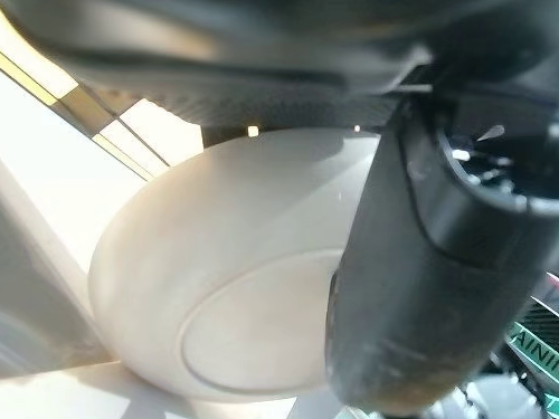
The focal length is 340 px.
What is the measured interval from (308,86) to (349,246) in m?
0.036

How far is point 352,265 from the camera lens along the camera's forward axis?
7.6 cm

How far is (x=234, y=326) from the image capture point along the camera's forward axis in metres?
0.134

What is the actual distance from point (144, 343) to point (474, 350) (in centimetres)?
11.9

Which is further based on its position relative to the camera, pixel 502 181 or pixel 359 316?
pixel 359 316

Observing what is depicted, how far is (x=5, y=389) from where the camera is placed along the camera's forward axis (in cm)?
14.2

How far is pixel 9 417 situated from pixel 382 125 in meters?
0.166

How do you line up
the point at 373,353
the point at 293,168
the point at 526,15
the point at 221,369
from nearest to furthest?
the point at 526,15 < the point at 373,353 < the point at 293,168 < the point at 221,369

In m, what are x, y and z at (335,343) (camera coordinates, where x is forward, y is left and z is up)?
(0.087, -0.015, -0.036)

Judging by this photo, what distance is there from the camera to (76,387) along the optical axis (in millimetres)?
167

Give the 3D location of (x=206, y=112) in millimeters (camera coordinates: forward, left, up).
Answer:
(84, 17, 22)

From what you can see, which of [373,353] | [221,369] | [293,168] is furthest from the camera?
[221,369]

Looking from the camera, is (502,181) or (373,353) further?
(373,353)

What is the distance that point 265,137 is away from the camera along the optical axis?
0.364 ft

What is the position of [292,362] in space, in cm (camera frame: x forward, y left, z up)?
(15.6, -0.6, -7.2)

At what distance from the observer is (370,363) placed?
2.98 inches

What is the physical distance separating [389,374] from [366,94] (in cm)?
6.1

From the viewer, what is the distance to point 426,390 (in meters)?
0.073

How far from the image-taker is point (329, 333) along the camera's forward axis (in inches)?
3.72

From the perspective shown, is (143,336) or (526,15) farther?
(143,336)

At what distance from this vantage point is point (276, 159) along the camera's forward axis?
0.360ft

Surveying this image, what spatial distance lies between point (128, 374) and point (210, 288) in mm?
116

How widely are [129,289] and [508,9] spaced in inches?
5.22
